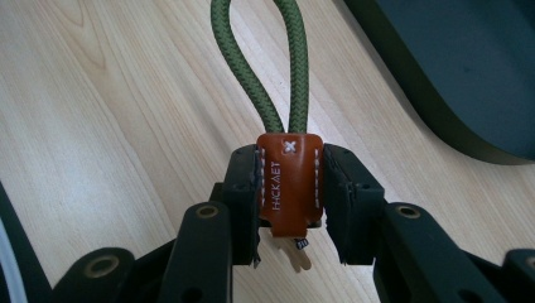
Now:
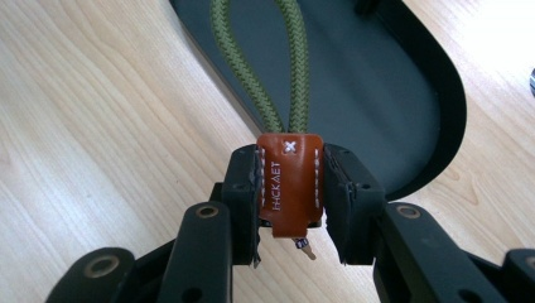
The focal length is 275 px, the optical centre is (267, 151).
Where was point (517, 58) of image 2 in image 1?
out of view
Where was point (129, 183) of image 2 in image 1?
[235, 108]
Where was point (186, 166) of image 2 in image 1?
hidden
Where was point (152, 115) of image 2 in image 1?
[268, 37]
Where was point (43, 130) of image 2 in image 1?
[145, 37]
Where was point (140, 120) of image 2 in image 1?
[255, 41]
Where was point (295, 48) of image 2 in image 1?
moved
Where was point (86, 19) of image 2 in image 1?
out of view
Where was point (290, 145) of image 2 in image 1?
moved
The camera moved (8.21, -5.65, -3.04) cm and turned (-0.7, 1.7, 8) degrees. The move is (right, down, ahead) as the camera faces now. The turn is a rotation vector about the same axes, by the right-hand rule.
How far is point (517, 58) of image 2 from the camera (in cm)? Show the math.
In image 1: out of view, so can't triangulate
Estimated depth ≈ 24.8 cm
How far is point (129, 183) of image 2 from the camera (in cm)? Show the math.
In image 1: (235, 108)
Lens distortion: small
Corrected for the turn = (235, 108) rotated by (0.7, -1.7, -8) degrees = (221, 110)
Parallax in x = 221 - 129 = 92 px
Pixels from centre = 221 - 267 = -46 px
Depth = (focal length · move right - pixels from centre · move ahead) / parallax = (275 · 8.21 - (-46) · (-3.04)) / 92 = (2257.75 - 139.84) / 92 = 2117.91 / 92 = 23.0 cm
